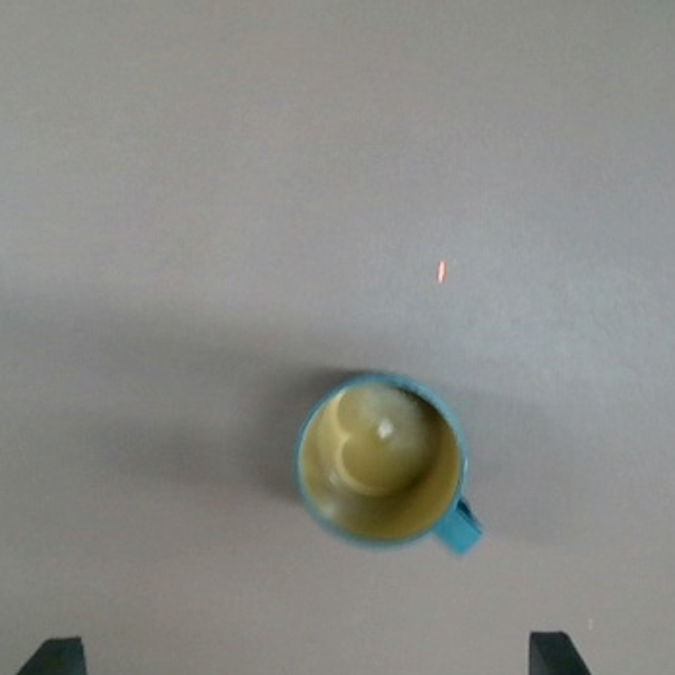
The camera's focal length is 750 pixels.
Tell me how far into the scene the cup sits, measured from the camera. No need to be exact. Answer in a sentence. -> I'd estimate 45 centimetres.
What's the grasp width for the cup? No need to be exact. Tell me briefly. -> 10 centimetres
